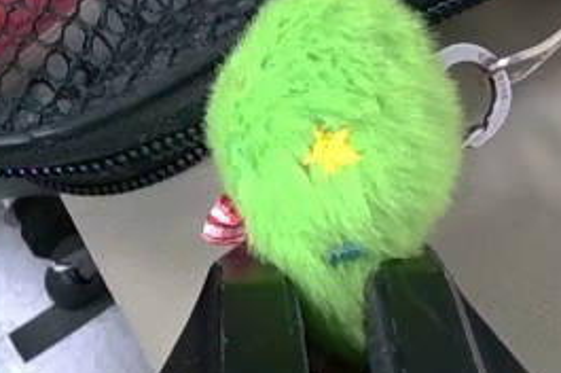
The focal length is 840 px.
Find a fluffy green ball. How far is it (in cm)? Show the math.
Location: (333, 109)
Opposite edges: (262, 255), (411, 11)
Size in pixels = √((411 - 262)² + (255 - 11)²) = 286 px
Physical size ≈ 3.0 cm
Distance from the camera = focal length × physical size / size in pixels = 840 × 3.0 / 286 = 8.8 cm
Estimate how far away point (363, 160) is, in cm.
8.1
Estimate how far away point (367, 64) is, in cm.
8.3
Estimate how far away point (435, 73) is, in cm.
8.7
